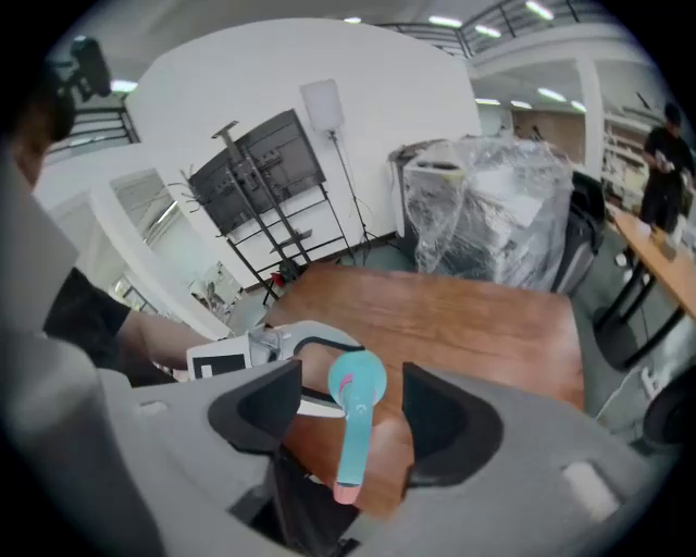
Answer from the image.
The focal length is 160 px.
[request] For my depth test, please say which of pixel (485, 242) and pixel (248, 273) is the farther object.
[reply] pixel (248, 273)
[request] Pixel (406, 332) vs pixel (291, 205): is the first one farther from the camera? Return a boolean.
[reply] False
[request] With pixel (475, 308) as zero, what's the depth of pixel (374, 297) (cm)?
[reply] 14.6
[request] Find the distance between pixel (471, 201) and the camera. Use cm.
[reply] 40.2
